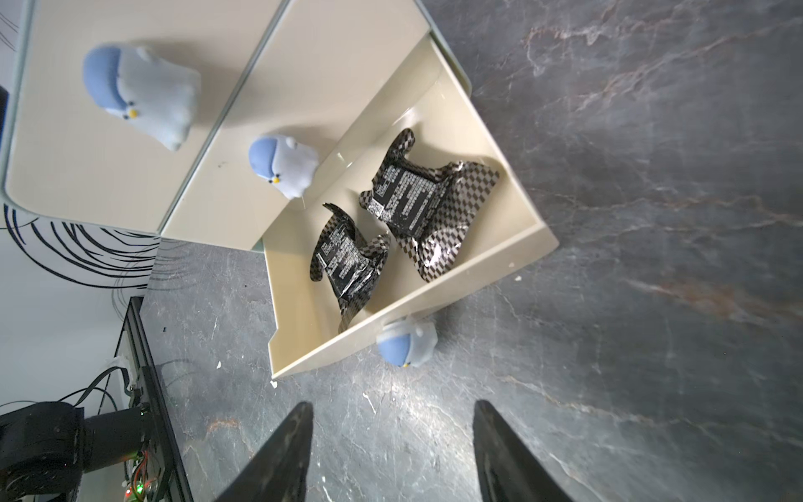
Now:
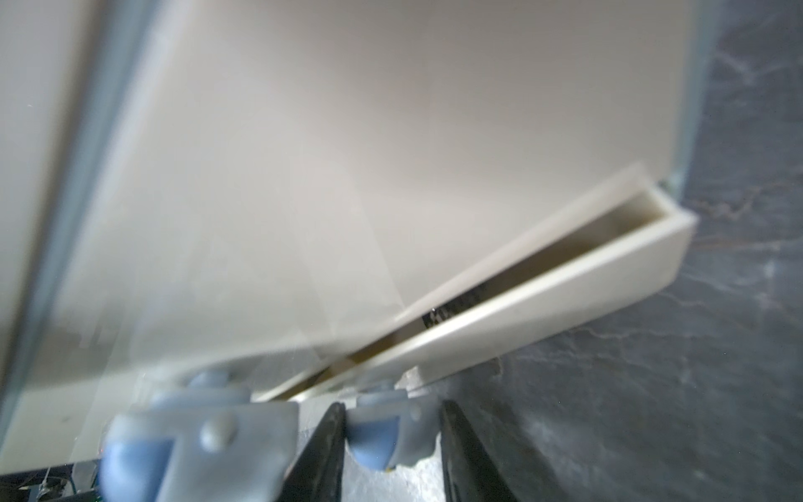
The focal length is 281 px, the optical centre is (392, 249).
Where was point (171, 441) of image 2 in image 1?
[275, 138]
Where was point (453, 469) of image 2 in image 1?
on the gripper
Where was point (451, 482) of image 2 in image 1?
on the gripper
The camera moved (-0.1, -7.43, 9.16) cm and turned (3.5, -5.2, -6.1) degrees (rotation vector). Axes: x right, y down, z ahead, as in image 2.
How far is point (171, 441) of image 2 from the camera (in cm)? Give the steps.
Same point in image 1: (275, 138)
Lens distortion: small, but non-square pixels can throw off triangulation
Estimated depth ≈ 4.6 cm
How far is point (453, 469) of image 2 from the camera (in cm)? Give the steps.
Same point in image 1: it moves with the camera, so can't triangulate
Estimated depth ≈ 7.5 cm
